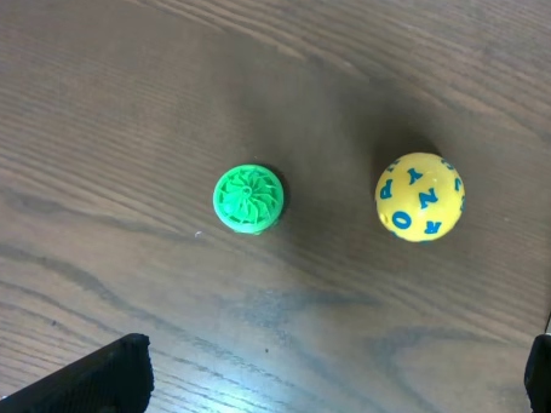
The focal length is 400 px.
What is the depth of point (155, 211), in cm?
30.9
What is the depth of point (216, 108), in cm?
33.2
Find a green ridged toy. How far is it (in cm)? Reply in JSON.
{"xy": [248, 196], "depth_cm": 28.8}
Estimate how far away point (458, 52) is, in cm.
36.4
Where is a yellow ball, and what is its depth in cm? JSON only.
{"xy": [420, 187], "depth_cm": 26.3}
